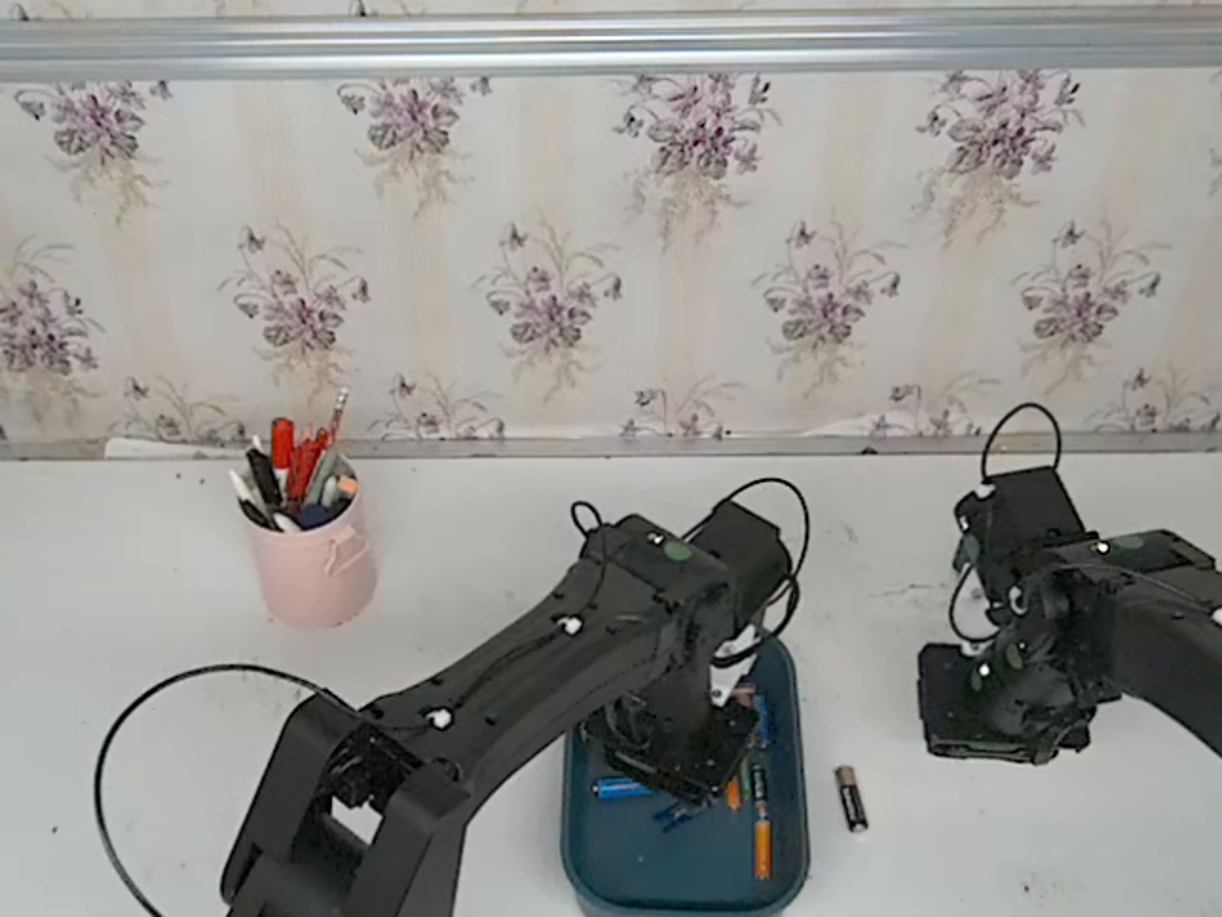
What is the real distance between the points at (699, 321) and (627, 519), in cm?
46.0
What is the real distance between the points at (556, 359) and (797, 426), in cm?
23.2
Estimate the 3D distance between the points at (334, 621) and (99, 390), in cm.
32.6
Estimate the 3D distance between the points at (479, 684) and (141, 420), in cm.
71.2
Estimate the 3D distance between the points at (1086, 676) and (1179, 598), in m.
0.063
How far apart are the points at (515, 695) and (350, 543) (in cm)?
42.1
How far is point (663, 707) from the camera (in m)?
0.829
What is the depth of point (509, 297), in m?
1.163
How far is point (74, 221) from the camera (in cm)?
108.9
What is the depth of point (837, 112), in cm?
104.5
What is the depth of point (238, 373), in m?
1.205
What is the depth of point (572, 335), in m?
1.190
